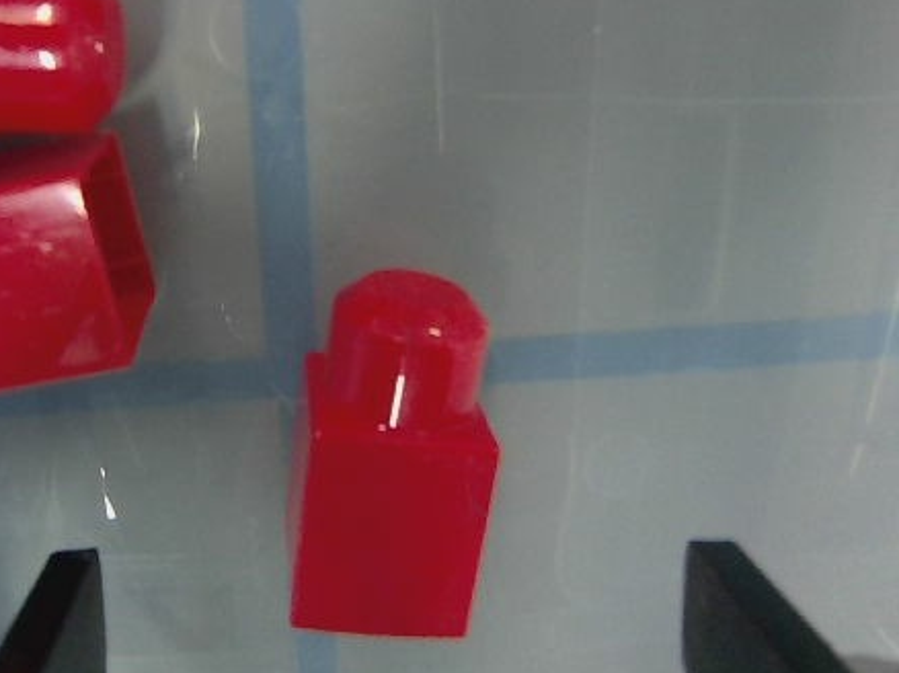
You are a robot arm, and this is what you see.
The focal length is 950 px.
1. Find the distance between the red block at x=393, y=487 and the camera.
15.0 cm
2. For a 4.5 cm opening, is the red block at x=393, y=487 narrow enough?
yes
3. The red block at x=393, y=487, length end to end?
6.1 cm
